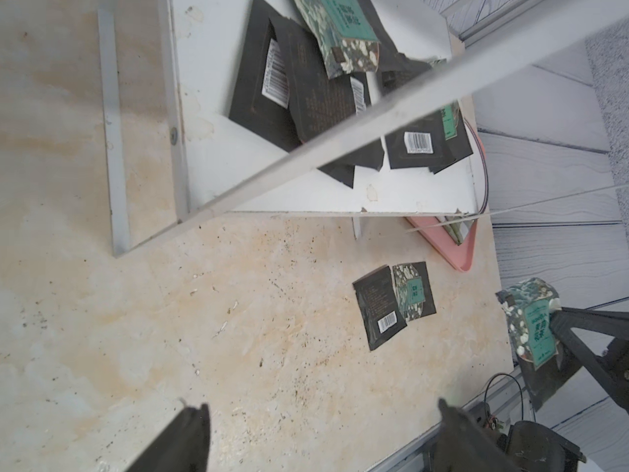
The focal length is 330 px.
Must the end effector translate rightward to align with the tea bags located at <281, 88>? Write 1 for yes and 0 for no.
0
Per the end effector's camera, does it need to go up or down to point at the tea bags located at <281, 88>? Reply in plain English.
Needs to go up.
